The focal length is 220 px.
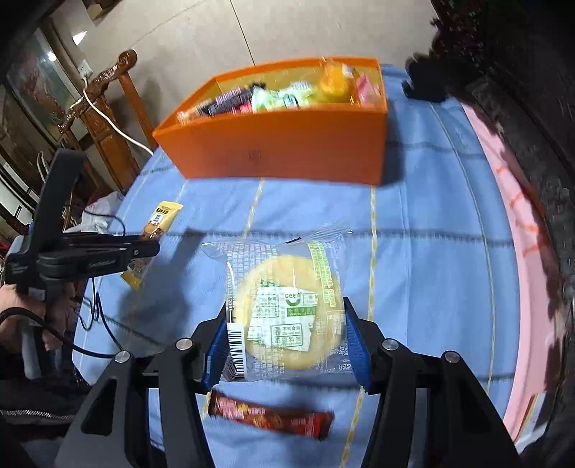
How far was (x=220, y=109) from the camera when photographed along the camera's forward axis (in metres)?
0.258

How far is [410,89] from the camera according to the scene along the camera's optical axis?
0.336 m

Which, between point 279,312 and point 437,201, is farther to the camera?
point 437,201

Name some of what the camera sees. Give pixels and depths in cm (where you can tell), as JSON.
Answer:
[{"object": "orange box", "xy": [288, 144], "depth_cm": 24.1}, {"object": "clear-wrapped round cake", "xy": [288, 306]}, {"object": "red snack bar", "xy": [269, 414], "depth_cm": 16.1}]

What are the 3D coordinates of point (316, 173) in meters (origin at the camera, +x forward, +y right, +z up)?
(0.275, 0.036, 0.093)

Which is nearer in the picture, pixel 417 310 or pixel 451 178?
pixel 417 310

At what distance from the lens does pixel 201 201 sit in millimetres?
325

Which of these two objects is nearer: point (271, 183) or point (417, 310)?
point (417, 310)

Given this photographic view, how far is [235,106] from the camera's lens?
0.270 meters

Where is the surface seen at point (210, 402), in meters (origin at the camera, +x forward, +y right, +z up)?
(0.177, -0.082, -0.163)

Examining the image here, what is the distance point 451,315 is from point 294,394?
0.577 feet

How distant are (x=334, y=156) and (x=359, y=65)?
21.7 cm

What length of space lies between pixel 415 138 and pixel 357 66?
162 mm

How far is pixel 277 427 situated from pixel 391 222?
0.817ft

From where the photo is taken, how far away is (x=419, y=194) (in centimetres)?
24.5

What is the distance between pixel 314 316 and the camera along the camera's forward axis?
0.092 meters

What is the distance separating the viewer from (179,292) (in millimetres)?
257

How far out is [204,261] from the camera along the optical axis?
0.271 metres
